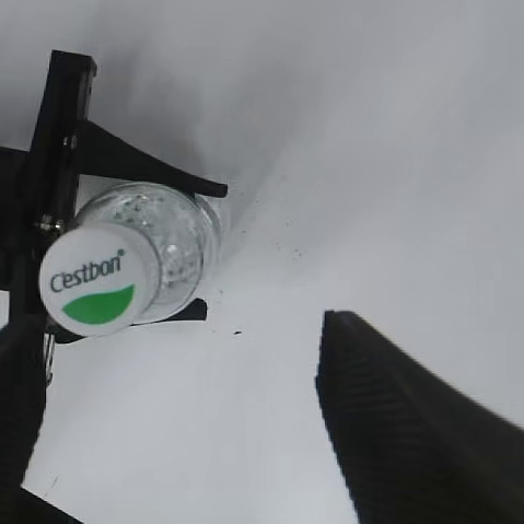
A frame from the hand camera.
> Does the ray from the fingers go within 0.01 m of the cap seen at 96,287? (Y/N)
N
> How far past the fingertips, in the pointing direction, is the cap seen at 96,287, in meters?
0.032 m
